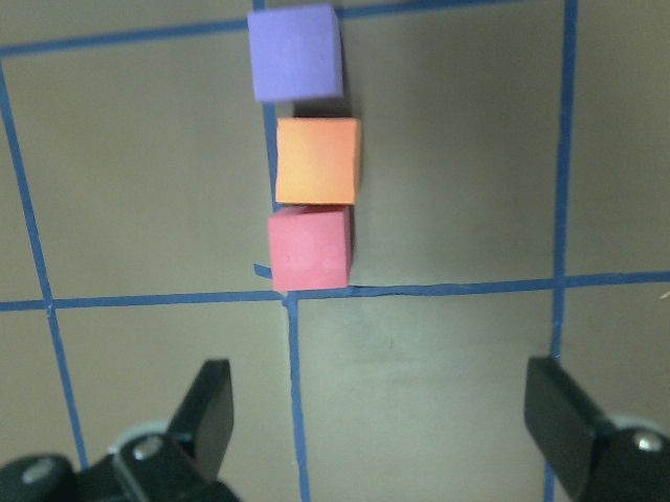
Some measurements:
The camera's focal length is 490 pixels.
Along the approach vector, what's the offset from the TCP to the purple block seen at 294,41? That'd be 20.9 cm.
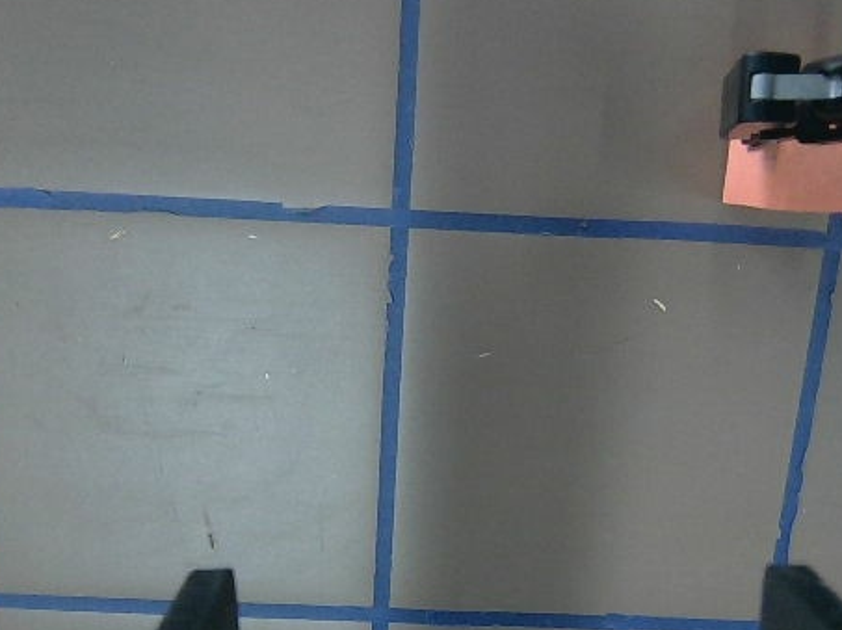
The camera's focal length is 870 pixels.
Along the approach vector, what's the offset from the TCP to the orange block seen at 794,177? That'd be 28.5 cm.
